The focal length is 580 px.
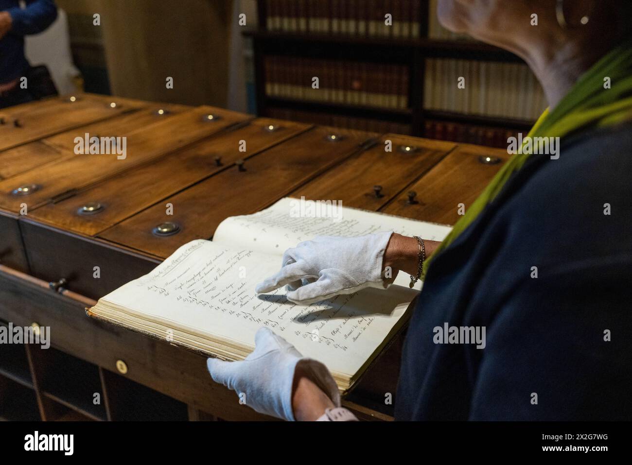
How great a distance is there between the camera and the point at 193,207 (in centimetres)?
136

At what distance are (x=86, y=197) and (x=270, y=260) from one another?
0.65m

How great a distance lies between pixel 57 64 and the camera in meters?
4.34

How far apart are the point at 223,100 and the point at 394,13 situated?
1.35m

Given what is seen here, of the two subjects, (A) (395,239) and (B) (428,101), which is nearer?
(A) (395,239)

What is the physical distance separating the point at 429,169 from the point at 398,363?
0.67m

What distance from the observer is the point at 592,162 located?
459 mm

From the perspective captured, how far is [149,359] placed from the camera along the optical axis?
1.27m

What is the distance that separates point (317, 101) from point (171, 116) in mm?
1638

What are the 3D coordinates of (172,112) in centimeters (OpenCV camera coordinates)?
(-55, -46, 222)

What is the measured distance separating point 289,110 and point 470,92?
4.03 feet

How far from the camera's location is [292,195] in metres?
1.42

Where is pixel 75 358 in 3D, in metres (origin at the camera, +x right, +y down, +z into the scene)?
(-0.70, 0.37, 1.69)

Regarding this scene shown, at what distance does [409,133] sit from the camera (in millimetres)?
3428

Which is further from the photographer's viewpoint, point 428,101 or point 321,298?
point 428,101

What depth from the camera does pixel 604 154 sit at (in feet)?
1.49

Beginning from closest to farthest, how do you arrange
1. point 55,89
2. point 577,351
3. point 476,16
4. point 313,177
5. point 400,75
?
point 577,351
point 476,16
point 313,177
point 55,89
point 400,75

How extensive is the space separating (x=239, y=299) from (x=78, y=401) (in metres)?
0.90

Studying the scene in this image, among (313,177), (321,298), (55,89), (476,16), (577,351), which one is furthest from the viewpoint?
(55,89)

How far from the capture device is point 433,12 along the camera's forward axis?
308 cm

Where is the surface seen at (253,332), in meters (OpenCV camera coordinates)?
(-0.09, 0.14, 0.84)

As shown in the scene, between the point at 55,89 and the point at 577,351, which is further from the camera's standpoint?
the point at 55,89

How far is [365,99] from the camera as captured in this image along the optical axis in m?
3.47
